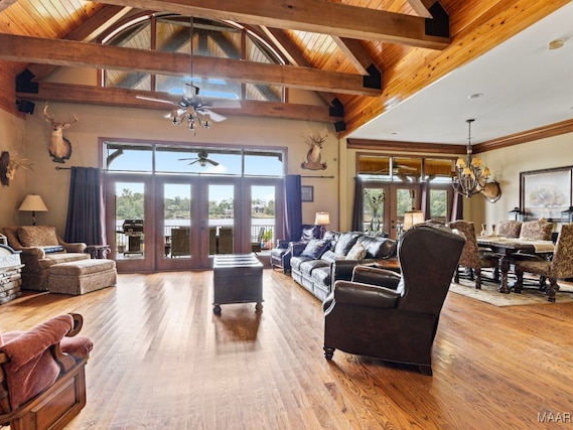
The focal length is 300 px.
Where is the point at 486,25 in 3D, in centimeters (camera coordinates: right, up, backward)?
(234, 221, -360)

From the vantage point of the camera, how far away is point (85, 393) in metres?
1.95

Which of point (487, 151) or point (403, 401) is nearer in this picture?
point (403, 401)

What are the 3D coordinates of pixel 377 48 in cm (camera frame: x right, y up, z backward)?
(160, 293, -541)

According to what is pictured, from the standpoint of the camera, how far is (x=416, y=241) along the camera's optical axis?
2315 mm

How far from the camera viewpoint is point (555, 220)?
6.53m

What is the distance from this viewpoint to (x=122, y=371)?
2.39 metres

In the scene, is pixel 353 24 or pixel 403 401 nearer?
pixel 403 401

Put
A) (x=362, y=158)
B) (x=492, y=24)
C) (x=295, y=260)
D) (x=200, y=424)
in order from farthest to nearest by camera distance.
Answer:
1. (x=362, y=158)
2. (x=295, y=260)
3. (x=492, y=24)
4. (x=200, y=424)

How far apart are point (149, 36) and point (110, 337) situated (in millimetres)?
6133

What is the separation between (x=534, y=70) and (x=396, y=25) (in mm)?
1939

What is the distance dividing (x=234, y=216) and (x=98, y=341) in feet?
14.5

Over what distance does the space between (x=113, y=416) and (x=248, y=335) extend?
4.69ft

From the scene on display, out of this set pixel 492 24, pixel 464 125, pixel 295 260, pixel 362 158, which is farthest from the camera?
pixel 362 158

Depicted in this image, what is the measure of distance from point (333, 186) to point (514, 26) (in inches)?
187

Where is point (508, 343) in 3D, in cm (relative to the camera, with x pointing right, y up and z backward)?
(215, -125, -300)

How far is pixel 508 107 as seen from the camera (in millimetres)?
5500

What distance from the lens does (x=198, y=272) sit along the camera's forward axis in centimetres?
651

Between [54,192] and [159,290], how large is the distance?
3.47 m

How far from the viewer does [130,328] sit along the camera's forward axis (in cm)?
325

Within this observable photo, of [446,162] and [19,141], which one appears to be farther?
[446,162]

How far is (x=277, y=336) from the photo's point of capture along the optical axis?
10.2 ft

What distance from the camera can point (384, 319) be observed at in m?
2.48
